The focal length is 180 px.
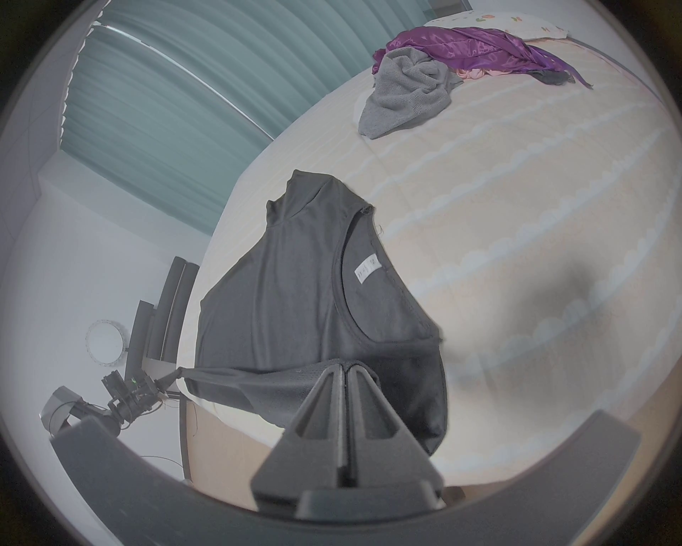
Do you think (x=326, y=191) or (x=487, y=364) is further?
(x=326, y=191)

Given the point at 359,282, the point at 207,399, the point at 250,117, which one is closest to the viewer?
the point at 359,282

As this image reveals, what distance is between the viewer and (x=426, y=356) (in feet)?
0.436

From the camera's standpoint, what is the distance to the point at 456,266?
0.479 feet

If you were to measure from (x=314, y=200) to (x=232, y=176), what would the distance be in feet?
5.795

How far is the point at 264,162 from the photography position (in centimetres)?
84.1

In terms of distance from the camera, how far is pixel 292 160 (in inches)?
20.84

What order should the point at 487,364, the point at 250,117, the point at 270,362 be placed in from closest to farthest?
1. the point at 487,364
2. the point at 270,362
3. the point at 250,117

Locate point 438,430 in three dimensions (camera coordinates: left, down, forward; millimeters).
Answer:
(-74, 119, 103)

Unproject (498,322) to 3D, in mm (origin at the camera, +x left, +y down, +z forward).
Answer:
(-119, 38, 110)

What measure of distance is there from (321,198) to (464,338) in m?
0.291

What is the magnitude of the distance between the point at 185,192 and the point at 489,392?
8.304 feet

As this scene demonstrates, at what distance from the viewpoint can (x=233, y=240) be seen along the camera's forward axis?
0.559 meters

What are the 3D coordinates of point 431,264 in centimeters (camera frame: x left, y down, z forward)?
(-8.4, -0.8, 16.1)

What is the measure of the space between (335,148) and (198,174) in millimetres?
1896

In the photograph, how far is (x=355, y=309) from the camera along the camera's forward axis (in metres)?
0.192

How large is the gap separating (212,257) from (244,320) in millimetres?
557

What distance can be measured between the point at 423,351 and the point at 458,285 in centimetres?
6.3

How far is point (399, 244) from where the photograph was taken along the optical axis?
190 mm

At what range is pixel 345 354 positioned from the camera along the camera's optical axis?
177 mm

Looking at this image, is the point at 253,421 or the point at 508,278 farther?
the point at 253,421

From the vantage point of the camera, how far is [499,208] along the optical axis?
13.5cm
